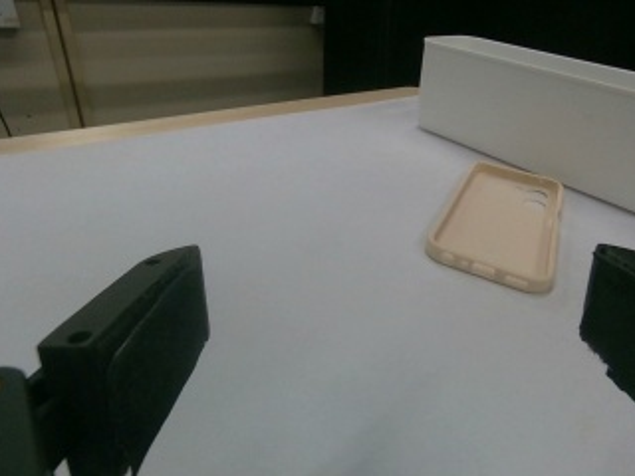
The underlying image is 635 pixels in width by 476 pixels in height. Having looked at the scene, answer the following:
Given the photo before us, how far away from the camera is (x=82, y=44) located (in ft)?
4.247

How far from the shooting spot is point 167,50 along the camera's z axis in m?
1.444

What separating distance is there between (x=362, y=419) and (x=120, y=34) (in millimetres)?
1484

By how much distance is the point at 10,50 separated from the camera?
1.194 m

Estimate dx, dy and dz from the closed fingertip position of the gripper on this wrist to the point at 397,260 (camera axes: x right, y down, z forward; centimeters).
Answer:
(3.3, 0.7, 16.0)

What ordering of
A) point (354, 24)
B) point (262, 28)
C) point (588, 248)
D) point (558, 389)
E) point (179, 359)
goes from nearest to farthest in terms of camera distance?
point (179, 359) → point (558, 389) → point (588, 248) → point (354, 24) → point (262, 28)

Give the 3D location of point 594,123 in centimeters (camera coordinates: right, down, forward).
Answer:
(22.9, -9.5, 33.9)

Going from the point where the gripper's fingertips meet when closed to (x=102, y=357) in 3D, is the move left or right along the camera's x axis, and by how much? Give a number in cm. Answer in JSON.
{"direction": "left", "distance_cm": 4.8}

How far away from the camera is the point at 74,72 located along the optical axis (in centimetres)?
131.4

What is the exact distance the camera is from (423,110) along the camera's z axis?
1.525 feet

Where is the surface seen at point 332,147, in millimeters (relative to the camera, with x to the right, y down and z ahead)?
(15, -87, 418)

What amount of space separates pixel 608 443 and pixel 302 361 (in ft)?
0.444

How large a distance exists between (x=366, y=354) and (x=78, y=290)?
15.2 cm

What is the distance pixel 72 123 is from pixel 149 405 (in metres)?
1.532

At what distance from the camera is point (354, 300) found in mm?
238

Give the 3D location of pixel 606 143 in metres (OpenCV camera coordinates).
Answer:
(0.239, -0.078, 0.337)

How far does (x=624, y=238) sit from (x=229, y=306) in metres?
0.294

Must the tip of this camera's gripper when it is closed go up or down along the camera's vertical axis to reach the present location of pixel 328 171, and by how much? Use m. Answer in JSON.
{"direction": "up", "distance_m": 0.065}

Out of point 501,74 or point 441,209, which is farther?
point 501,74

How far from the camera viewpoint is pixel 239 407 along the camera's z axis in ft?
0.587

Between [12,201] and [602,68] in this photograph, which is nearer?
[12,201]

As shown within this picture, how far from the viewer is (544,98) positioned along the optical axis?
14.26 inches

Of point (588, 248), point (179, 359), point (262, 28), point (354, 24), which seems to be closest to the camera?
point (179, 359)

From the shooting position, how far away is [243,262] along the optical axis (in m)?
0.261

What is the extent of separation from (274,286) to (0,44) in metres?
1.334

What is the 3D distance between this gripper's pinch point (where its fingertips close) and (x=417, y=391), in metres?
0.101

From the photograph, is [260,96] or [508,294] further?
[260,96]
